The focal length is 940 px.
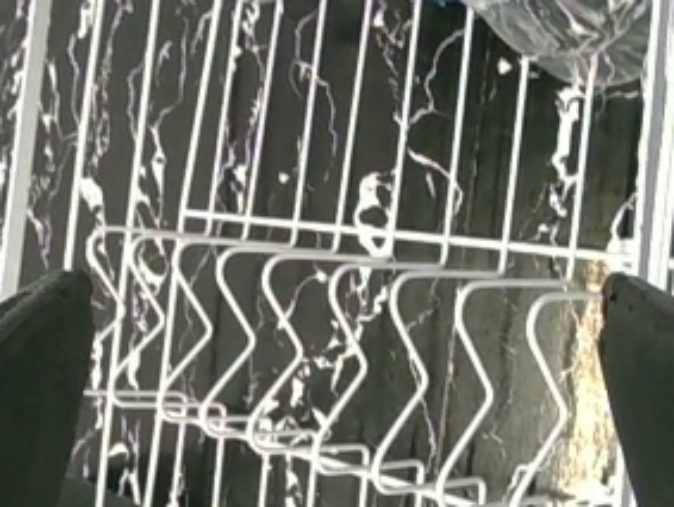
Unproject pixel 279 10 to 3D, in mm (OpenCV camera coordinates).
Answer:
(-31, -132, 497)

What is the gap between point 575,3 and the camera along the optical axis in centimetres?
31.1

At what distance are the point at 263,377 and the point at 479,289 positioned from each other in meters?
0.140

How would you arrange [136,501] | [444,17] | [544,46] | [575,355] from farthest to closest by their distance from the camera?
[136,501] → [444,17] → [575,355] → [544,46]

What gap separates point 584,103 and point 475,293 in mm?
99

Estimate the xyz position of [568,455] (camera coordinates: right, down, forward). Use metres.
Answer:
(0.097, 0.084, 0.397)

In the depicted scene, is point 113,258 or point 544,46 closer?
point 544,46

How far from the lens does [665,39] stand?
0.272 metres

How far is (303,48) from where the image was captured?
490mm

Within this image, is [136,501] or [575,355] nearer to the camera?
[575,355]

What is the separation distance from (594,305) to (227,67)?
0.814ft

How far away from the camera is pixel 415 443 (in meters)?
0.443

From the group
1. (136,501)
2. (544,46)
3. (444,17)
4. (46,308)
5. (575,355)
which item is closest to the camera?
(46,308)

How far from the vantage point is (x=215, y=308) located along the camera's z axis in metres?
0.522

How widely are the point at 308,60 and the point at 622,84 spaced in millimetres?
173

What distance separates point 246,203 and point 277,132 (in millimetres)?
43

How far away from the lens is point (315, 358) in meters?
0.479

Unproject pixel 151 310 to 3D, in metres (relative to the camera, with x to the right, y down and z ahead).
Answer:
(-0.108, 0.032, 0.552)

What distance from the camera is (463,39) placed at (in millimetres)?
432

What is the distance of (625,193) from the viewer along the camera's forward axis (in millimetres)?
384

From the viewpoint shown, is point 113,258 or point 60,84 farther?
point 60,84

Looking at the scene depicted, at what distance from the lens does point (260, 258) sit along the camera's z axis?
503 millimetres

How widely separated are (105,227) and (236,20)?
154 millimetres
